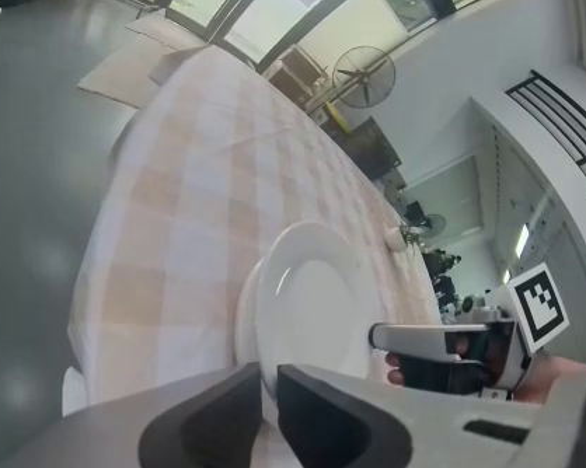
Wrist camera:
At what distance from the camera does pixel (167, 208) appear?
124 millimeters.

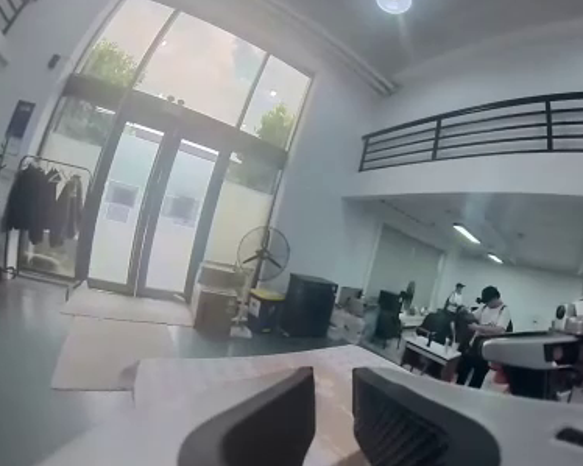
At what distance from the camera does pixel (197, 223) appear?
3492 millimeters.

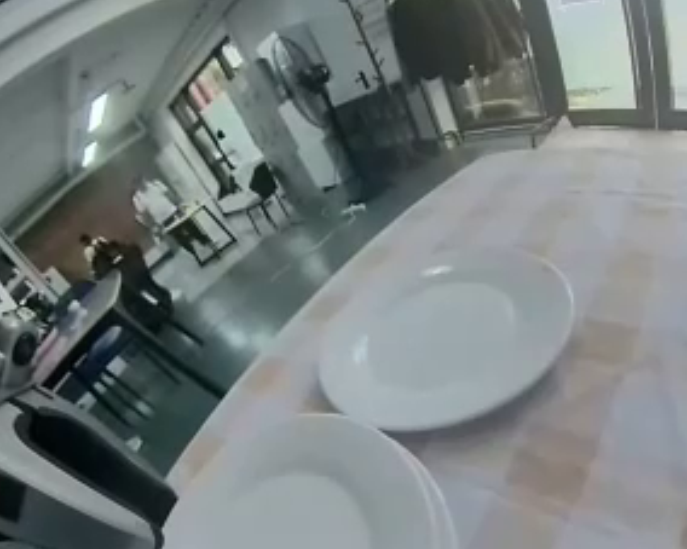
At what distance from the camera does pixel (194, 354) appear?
2359 millimeters.

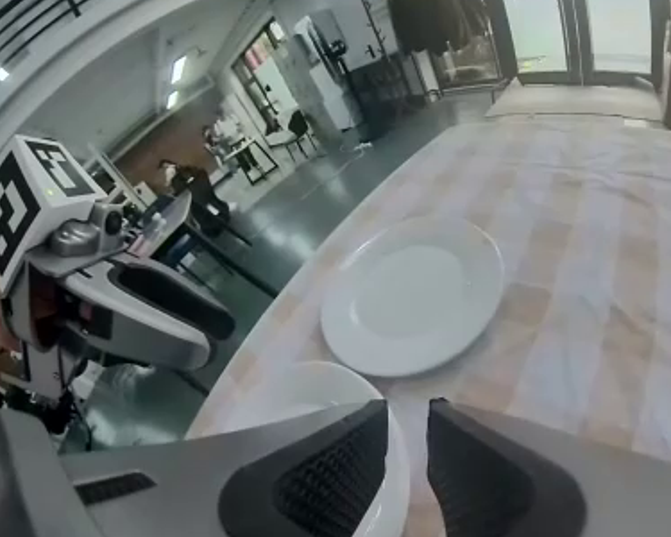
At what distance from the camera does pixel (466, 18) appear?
1748 millimeters.

